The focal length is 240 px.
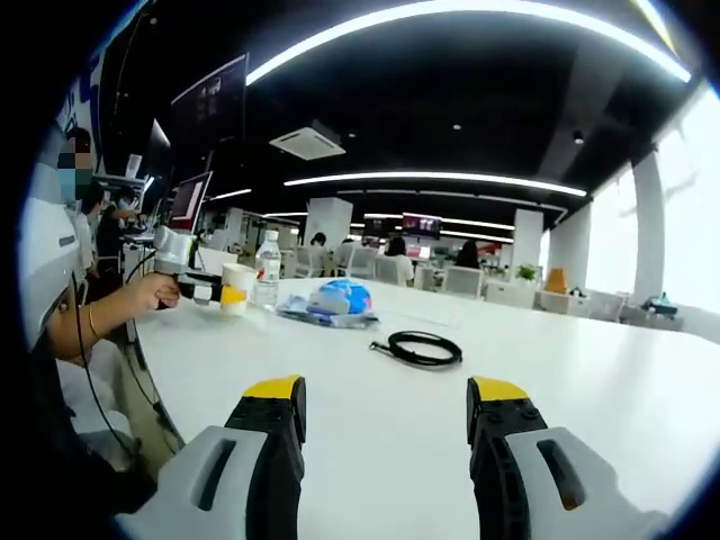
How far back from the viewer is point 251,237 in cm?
539.3

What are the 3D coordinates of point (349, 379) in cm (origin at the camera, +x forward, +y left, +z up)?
(27.3, 4.0, -13.2)

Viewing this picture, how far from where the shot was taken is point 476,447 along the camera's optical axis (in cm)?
6.5

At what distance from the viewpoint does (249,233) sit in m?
5.398

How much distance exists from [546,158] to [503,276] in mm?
2645

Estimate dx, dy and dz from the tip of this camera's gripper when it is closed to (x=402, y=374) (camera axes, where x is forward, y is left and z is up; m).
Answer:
(0.178, -0.016, -0.083)

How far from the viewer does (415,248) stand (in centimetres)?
532.0

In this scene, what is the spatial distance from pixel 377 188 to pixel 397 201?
1.929ft

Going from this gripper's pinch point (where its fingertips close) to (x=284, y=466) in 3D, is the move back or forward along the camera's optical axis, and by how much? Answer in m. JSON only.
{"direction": "back", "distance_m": 0.075}

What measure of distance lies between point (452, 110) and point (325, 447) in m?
3.678

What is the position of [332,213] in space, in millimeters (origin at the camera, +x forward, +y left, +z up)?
(5502, 1183, 1429)

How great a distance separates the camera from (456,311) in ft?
2.644

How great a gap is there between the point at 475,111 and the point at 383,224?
342.3 centimetres

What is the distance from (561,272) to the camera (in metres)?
3.471

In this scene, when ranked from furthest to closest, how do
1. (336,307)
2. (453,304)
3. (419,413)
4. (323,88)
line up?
(323,88)
(453,304)
(336,307)
(419,413)

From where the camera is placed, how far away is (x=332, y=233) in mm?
5506

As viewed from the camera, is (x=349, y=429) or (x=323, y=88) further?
(x=323, y=88)

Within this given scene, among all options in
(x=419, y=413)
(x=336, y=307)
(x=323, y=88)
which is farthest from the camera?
(x=323, y=88)

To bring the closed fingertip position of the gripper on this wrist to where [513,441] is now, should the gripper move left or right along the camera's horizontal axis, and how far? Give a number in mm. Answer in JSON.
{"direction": "right", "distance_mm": 29}

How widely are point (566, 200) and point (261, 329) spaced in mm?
6162

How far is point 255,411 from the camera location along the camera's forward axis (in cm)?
7.0

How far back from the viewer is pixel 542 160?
3.206 meters

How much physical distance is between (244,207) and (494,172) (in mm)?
6074

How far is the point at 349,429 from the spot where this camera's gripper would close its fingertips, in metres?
0.109

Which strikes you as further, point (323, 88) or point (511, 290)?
point (511, 290)

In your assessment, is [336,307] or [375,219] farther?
[375,219]

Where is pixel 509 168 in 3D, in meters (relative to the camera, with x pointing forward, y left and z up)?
(3.837, -2.455, 2.030)
